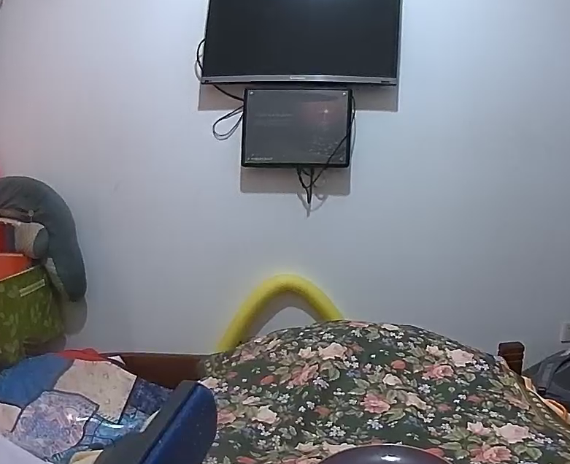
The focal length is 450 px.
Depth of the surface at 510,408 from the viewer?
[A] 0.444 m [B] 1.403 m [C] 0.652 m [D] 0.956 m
C
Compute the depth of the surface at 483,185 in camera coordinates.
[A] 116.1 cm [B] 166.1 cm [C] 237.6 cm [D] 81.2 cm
B
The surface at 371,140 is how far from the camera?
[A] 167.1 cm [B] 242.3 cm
A
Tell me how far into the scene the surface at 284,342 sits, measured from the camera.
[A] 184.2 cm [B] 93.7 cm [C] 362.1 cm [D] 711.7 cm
B
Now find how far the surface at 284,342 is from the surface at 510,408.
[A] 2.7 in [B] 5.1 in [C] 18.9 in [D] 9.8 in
C
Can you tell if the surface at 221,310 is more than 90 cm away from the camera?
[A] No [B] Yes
B
